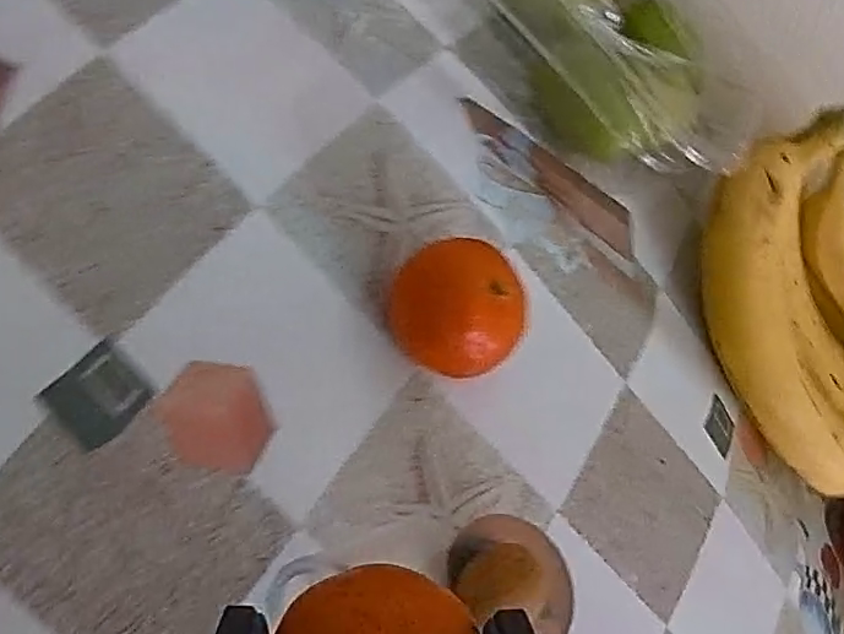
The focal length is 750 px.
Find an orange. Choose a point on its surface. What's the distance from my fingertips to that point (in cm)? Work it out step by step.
Where the fingertips would meet: pixel (364, 624), depth ≈ 13.1 cm
Orange: pixel (458, 309), depth ≈ 19.8 cm
Forward = object depth - fingertip depth = 19.8 - 13.1 = 6.7 cm
Right of the fingertips ≈ 2.5 cm
Down from the fingertips ≈ -6.6 cm
Total distance = √(forward² + right² + down²) = √(6.7² + 2.5² + (-6.6)²) = 9.7 cm
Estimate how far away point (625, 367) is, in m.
0.267
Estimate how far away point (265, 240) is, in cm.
20.6
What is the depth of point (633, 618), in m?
0.246
